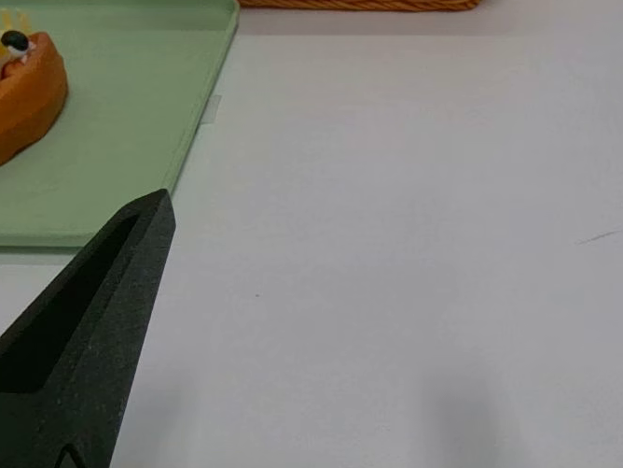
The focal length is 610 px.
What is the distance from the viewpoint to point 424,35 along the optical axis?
0.41 meters

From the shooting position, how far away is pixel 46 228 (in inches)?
11.13

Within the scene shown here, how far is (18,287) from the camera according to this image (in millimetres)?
258

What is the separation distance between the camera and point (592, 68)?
0.37 m

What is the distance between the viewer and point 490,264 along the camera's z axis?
0.25 metres

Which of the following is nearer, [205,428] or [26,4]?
[205,428]

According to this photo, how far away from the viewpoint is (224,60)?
39.5 centimetres

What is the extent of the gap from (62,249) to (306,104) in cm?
15.8

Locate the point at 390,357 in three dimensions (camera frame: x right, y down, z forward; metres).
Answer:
(0.029, 0.045, 0.222)

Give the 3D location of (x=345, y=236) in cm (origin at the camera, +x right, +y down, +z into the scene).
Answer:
(1.6, 0.1, 27.1)

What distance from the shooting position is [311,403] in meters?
0.21

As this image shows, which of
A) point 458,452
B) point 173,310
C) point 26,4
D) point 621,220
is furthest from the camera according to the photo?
point 26,4

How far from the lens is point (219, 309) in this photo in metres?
0.24

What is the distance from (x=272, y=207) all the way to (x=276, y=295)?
0.182ft

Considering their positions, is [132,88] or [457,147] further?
[132,88]

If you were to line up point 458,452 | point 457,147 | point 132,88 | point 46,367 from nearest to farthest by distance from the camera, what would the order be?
point 46,367 → point 458,452 → point 457,147 → point 132,88

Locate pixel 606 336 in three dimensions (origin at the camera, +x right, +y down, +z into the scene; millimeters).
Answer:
(112, 39, 223)

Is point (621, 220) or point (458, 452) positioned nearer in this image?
point (458, 452)

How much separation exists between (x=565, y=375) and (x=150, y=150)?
229 mm

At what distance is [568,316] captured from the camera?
23.1 centimetres

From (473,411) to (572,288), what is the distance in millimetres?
75

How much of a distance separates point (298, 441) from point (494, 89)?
0.25 meters

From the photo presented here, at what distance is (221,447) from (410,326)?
0.270ft
